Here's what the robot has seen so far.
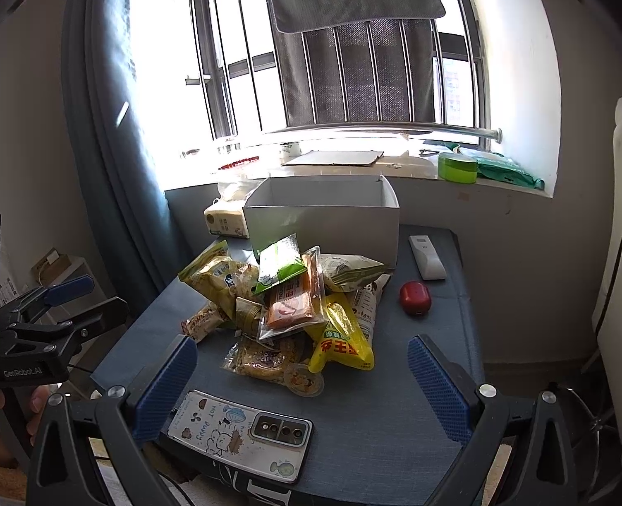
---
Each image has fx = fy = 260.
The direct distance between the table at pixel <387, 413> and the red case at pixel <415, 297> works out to 174 mm.
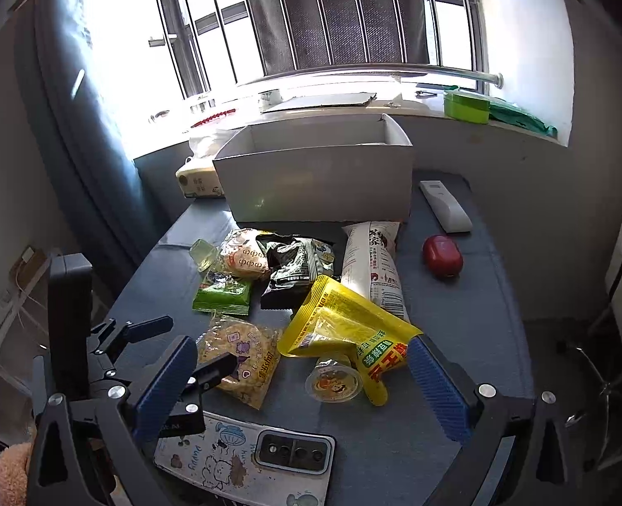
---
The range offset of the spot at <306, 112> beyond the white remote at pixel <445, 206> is 167 mm.
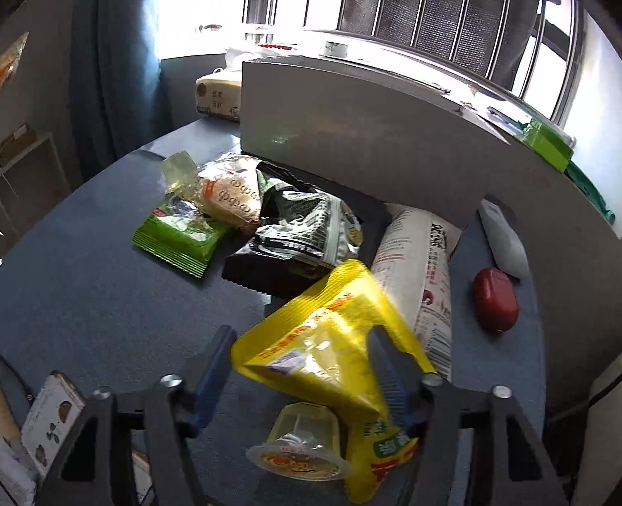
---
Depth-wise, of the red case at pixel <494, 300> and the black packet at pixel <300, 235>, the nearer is the black packet.
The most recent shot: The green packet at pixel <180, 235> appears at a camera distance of 170 mm.
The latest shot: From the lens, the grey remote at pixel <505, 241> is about 225 mm away.
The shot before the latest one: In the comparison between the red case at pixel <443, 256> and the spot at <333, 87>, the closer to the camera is the red case at pixel <443, 256>.
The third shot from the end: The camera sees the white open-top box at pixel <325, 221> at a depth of 422 mm.
